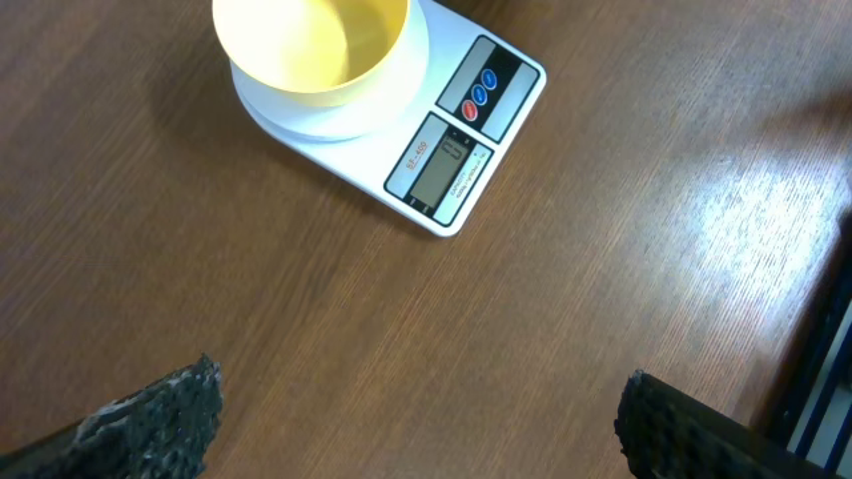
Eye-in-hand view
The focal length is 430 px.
> Determine how far the end effector tips are from the yellow cup.
Options: 6.3 cm | 27.7 cm | 13.2 cm | 3.0 cm
27.7 cm
> Work out how the tool tip must move in its own frame to touch the round white platform.
Options: right 6.2 cm, up 1.3 cm, forward 23.2 cm | left 6.2 cm, up 1.3 cm, forward 23.2 cm
left 6.2 cm, up 1.3 cm, forward 23.2 cm
> Is the scale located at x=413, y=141 still farther away than 12 cm along the line the tool tip is pointing?
Options: Yes | No
Yes
> How far left or right of the fingertips is the scale?
Left 0.9 cm
